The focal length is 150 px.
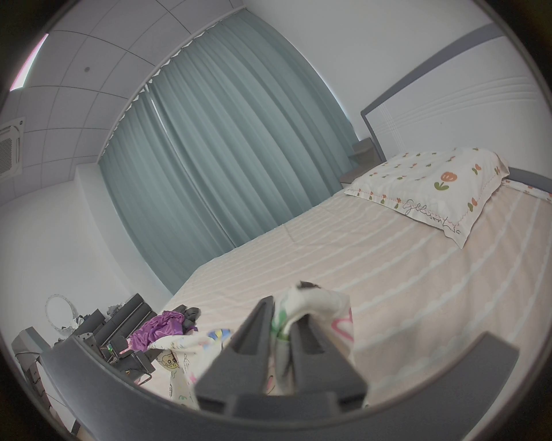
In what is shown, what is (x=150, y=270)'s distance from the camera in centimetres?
193.9

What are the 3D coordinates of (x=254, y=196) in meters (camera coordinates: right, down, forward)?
(-0.204, -0.243, 1.436)

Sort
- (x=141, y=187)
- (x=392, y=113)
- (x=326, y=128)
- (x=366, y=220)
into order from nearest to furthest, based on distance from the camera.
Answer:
(x=366, y=220) < (x=392, y=113) < (x=326, y=128) < (x=141, y=187)

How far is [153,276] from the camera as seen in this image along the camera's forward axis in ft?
6.375

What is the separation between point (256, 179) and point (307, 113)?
797 millimetres

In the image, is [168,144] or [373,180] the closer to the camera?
[373,180]

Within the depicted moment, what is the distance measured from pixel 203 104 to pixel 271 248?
157.0cm

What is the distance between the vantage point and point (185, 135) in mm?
1297

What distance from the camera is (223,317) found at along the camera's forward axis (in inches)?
18.38

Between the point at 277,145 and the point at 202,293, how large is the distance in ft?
4.267

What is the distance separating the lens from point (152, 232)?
1.744 meters

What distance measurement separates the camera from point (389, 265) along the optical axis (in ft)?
0.963

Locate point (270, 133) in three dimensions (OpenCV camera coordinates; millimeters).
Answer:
(-47, -807, 1243)

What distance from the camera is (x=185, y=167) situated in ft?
4.610

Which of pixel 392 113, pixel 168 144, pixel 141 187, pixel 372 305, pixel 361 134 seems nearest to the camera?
pixel 372 305

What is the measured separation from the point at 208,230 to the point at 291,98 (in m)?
1.603

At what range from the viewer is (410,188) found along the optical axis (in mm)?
356

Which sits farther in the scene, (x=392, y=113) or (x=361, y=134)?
(x=361, y=134)

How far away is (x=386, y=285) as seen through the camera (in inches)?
10.13

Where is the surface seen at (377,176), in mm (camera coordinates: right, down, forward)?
(474, -210, 597)

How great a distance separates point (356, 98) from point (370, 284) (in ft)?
4.017

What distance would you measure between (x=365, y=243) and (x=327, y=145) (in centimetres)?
119.2
